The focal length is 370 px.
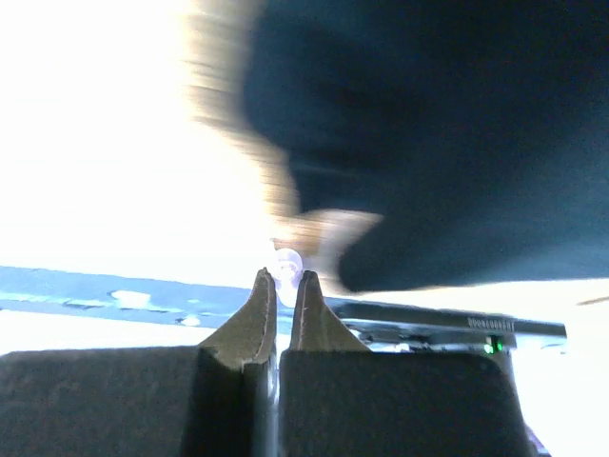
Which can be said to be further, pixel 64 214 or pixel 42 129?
pixel 64 214

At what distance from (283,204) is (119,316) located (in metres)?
0.223

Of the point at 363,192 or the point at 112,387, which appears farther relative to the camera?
the point at 363,192

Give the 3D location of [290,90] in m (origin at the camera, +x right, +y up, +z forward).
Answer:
(-0.003, 0.024, 0.063)

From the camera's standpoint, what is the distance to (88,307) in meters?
0.244

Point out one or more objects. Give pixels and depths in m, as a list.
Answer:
- black cloth mass [428,143]: 0.077 m

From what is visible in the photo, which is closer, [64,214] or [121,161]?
[121,161]

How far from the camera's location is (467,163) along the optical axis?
3.30 inches

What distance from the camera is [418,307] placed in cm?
21.9

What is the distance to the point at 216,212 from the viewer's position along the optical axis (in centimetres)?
11.0

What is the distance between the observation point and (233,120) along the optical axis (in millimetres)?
70

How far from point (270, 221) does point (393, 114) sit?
5.5cm

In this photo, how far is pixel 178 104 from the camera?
0.066 meters

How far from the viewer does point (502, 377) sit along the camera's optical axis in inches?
1.27

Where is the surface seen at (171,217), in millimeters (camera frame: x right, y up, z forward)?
(-41, 4, 114)

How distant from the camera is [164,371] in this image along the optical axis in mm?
33

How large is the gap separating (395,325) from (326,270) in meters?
0.090
